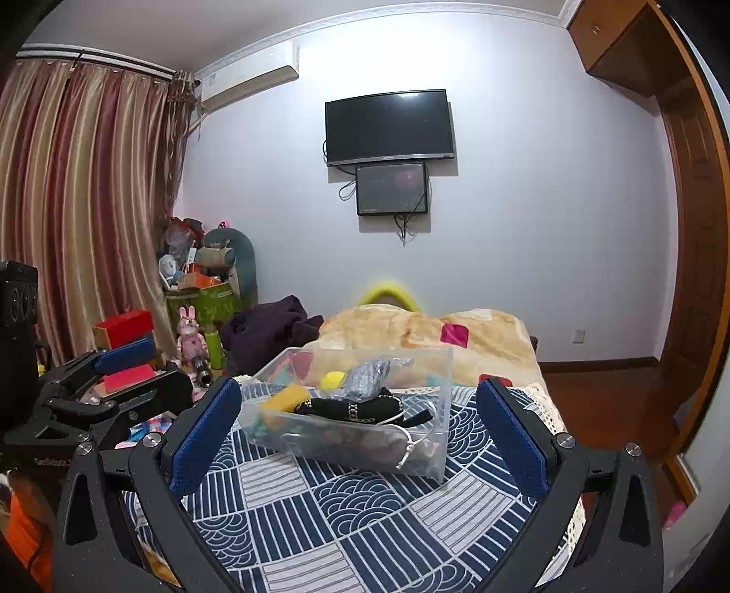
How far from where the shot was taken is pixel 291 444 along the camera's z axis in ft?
0.958

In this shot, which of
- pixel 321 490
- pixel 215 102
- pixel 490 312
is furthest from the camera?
pixel 215 102

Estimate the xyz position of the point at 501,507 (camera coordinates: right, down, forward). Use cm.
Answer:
(13.1, 18.4, 18.1)

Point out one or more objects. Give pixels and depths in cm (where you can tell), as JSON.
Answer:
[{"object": "clear plastic bin", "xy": [433, 461]}, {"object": "blue patterned cloth", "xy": [365, 515], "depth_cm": 21.0}, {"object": "yellow soft toy", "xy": [288, 397], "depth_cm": 31.9}, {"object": "silvery grey pouch", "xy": [365, 378], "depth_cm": 27.2}]

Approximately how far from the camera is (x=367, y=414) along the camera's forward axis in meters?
0.244

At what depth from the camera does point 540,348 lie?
1510 millimetres

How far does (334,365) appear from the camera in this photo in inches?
16.85

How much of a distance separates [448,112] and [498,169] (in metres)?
0.431

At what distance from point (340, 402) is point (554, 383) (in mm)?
1761

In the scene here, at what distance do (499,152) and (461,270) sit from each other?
74.7 cm

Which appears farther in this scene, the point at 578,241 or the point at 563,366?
the point at 563,366

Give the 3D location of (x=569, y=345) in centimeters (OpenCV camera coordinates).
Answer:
(138.4, 27.0, 144.2)

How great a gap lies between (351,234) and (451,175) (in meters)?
0.694

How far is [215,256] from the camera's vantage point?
1.728 meters

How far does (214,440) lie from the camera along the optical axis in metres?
0.084

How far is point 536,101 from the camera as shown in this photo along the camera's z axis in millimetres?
1115

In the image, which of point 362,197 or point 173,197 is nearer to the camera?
point 362,197

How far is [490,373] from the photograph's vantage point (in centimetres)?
62.8
